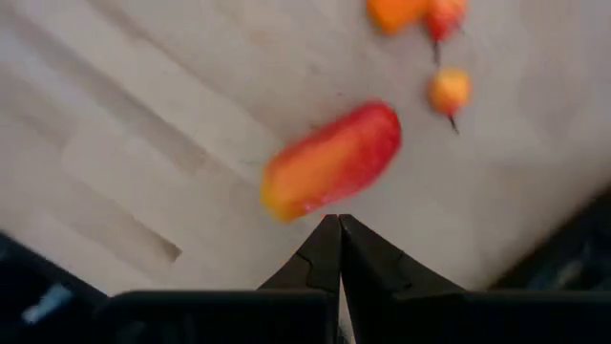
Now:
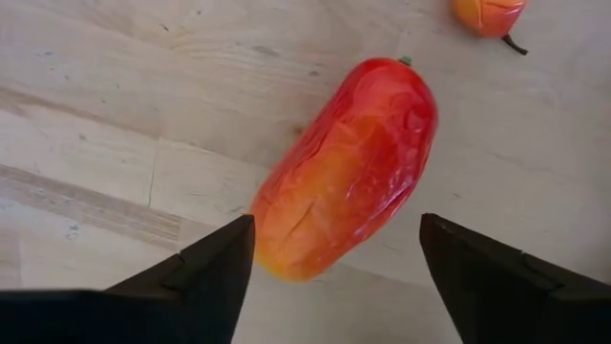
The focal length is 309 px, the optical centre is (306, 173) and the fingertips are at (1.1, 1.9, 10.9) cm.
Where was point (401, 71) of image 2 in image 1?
[389, 114]
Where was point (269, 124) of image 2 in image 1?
[298, 115]
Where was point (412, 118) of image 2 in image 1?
[387, 142]
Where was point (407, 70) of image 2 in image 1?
[393, 115]
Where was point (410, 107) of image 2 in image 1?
[387, 136]
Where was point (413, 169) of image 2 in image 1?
[377, 169]
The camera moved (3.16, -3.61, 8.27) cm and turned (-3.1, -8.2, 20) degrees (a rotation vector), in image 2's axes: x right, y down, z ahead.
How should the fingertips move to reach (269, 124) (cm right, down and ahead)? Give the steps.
Match in image 1: (298, 115)
Lens distortion: small
Without the rotation = (298, 115) rotated by (3.1, 8.2, -20) degrees = (319, 96)
Shift in x = 319 − 269 = 50 px
Pixels from centre = 319 − 306 = 13 px
Depth = (focal length × move right − pixels from centre × move ahead) ÷ shift = (309 × 3.16 − 13 × 8.27) ÷ 50 = (976.44 − 107.51) ÷ 50 = 868.93 ÷ 50 = 17.4 cm
Right of the camera = (x − centre x) × depth ÷ focal length = (269 − 306) × 17.4 ÷ 309 = -2.1 cm
Down from the camera = (y − centre y) × depth ÷ focal length = (124 − 173) × 17.4 ÷ 309 = -2.8 cm
Offset = (right, down, depth) − fingertips = (-2.1, -2.8, 17.4) − (1.1, 1.9, 10.9) = (-3.2, -4.7, 6.5) cm
Would the fingertips close on that exact spot? no
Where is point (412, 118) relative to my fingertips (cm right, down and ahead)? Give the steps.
Match in image 1: (387, 142)
Lens distortion: small
Without the rotation = (387, 142) rotated by (3.1, 8.2, -20) degrees = (417, 88)
Shift in y = 88 − 118 = -30 px
Pixels from centre = 88 − 173 = -85 px
Depth = (focal length × move down − pixels from centre × move ahead) ÷ shift = (309 × (-3.61) − (-85) × 8.27) ÷ (-30) = (-1115.49 − (-702.95)) ÷ (-30) = -412.54 ÷ (-30) = 13.8 cm
Right of the camera = (x − centre x) × depth ÷ focal length = (412 − 306) × 13.8 ÷ 309 = 4.7 cm
Down from the camera = (y − centre y) × depth ÷ focal length = (118 − 173) × 13.8 ÷ 309 = -2.5 cm
Offset = (right, down, depth) − fingertips = (4.7, -2.5, 13.8) − (1.1, 1.9, 10.9) = (3.6, -4.4, 2.9) cm
Would the fingertips close on that exact spot? no
